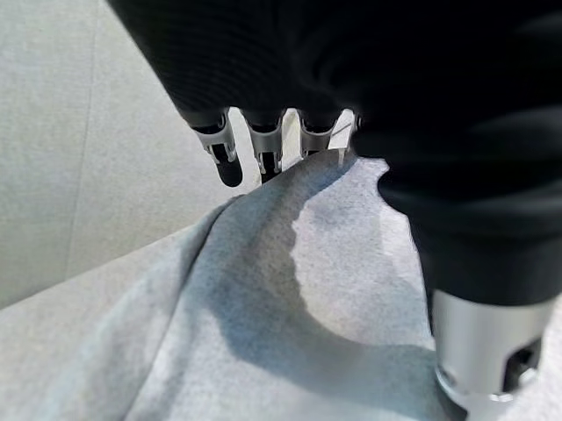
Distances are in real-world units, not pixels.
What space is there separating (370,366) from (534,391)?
0.053 meters

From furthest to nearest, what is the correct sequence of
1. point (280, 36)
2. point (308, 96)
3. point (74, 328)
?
point (74, 328) > point (308, 96) > point (280, 36)

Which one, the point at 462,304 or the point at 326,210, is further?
the point at 326,210

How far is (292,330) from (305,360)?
1.1 cm

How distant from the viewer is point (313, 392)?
0.084m

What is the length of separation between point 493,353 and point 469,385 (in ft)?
0.046

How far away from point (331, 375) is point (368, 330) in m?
0.021

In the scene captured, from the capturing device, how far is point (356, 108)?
0.058 metres

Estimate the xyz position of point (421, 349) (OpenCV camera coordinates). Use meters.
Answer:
(0.045, 0.041, 0.091)

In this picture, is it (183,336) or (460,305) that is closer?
(460,305)

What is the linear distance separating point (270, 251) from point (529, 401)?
0.319 ft

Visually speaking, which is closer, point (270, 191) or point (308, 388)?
point (308, 388)

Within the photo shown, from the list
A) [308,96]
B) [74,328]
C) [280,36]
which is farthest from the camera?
[74,328]

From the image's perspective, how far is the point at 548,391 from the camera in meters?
0.087

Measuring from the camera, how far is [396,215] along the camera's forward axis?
12.2 cm

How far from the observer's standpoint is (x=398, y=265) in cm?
11.1

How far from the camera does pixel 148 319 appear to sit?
0.298ft

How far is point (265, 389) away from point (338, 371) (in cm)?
2.4

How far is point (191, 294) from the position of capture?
0.322ft

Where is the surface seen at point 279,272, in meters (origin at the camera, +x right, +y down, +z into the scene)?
(-0.003, 0.018, 0.107)

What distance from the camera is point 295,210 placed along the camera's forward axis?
11.8 cm

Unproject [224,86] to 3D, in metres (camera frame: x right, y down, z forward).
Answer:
(-0.017, -0.037, 0.073)

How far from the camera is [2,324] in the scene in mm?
97
